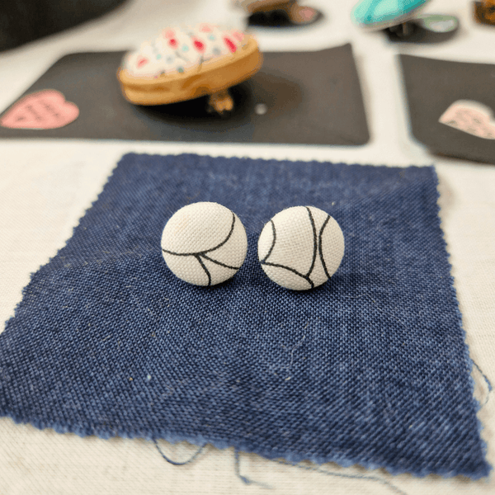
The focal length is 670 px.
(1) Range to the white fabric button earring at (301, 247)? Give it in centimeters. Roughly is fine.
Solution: approximately 9 cm
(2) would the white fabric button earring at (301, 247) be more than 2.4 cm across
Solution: no
